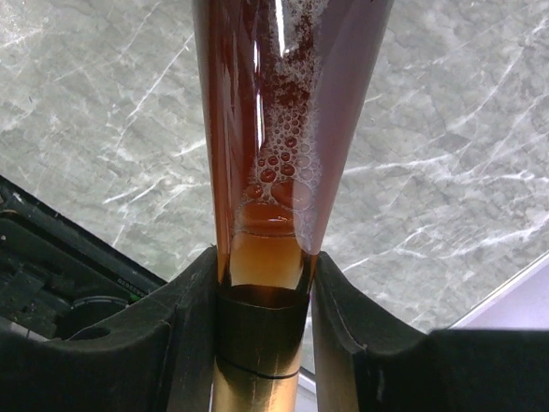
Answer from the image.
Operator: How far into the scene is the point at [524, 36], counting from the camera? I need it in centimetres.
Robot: 24.6 centimetres, roughly.
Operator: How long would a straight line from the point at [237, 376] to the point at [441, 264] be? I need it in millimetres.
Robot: I'd say 244 millimetres.
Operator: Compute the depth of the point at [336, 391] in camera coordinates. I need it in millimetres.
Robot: 69 millimetres, roughly.
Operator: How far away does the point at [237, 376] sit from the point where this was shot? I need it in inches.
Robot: Approximately 5.1 inches.
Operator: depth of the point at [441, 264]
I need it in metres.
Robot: It's roughly 0.323 metres from the lens.
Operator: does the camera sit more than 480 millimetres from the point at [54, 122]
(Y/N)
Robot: N
